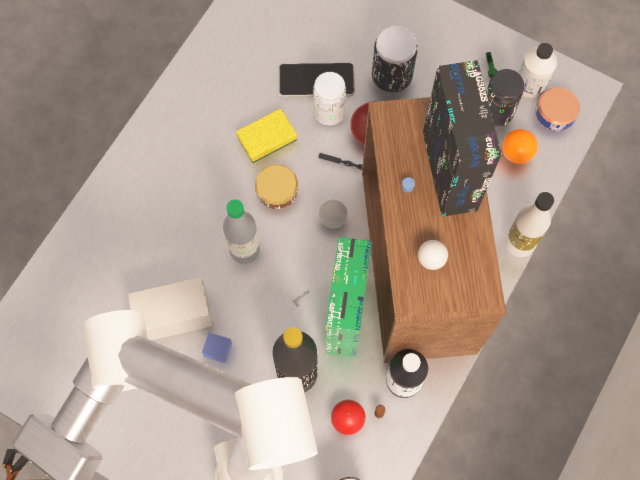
| greater camera distance (the sponge at pixel <266, 135>, the bottle at pixel <406, 373>) | sponge |
| camera proximity the can at pixel <276, 186> vs the box at pixel <460, 138> | box |
| approx. length of the sponge at pixel <266, 135> (meters) | 0.1 |
